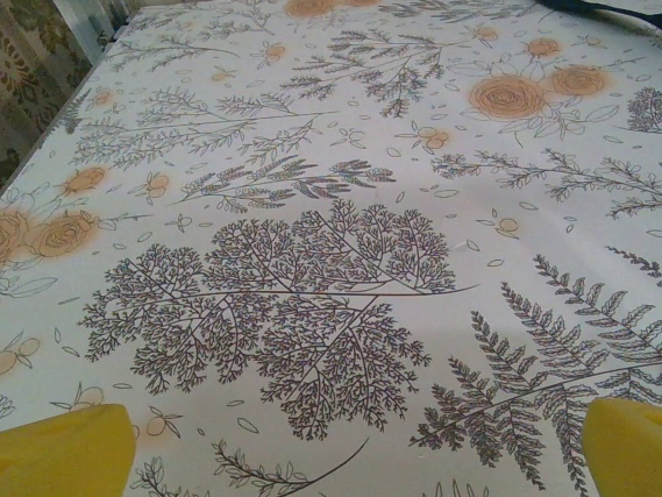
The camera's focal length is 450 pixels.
The estimated depth of pixel [156, 233] from the camera is 219 mm.
The range offset of pixel [571, 32] beyond pixel [578, 316] is 115 mm.
Pixel [506, 114] lies at roughly 236 mm from the camera.
